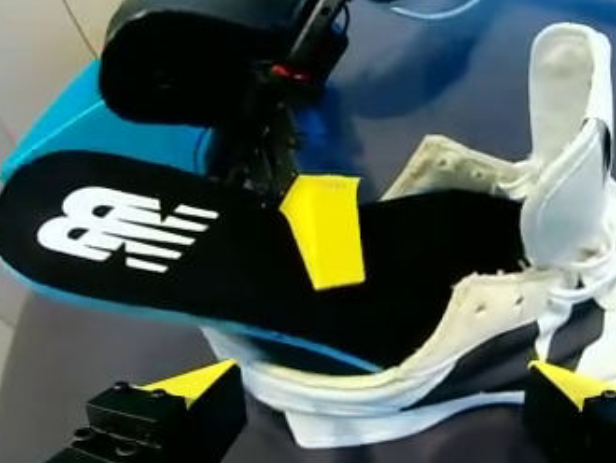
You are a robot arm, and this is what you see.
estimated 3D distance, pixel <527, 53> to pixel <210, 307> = 17.5 inches.
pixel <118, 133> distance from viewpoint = 14.6 inches.
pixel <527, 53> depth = 14.7 inches.
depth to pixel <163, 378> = 11.1 inches.
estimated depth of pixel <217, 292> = 4.7 inches.
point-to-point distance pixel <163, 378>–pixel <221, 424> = 8.6 inches.
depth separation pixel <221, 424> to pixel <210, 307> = 0.9 inches.
